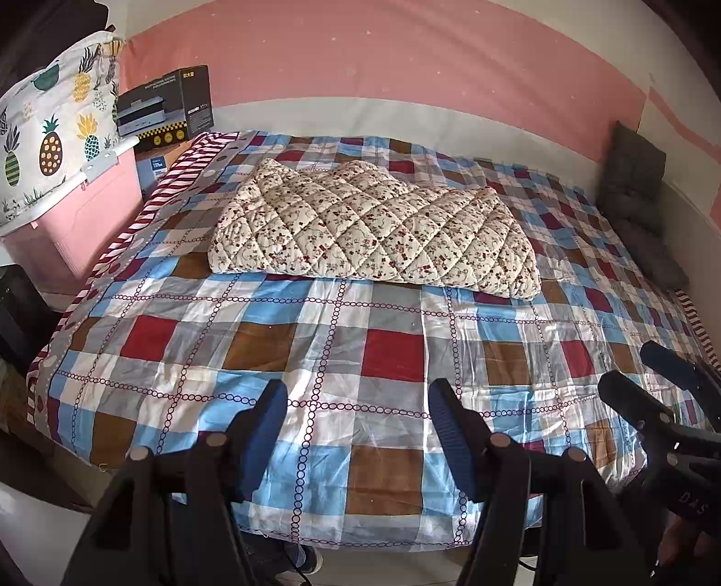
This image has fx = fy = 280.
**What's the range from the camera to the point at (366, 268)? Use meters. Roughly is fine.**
0.37 m, roughly.

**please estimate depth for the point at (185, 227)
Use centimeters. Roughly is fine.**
46 cm from the camera.

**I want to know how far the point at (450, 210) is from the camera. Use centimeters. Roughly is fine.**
Depth: 42 cm.

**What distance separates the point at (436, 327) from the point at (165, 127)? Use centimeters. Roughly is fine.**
Somewhere around 99 cm.

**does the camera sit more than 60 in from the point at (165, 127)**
No

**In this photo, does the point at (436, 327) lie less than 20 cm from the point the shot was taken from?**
No

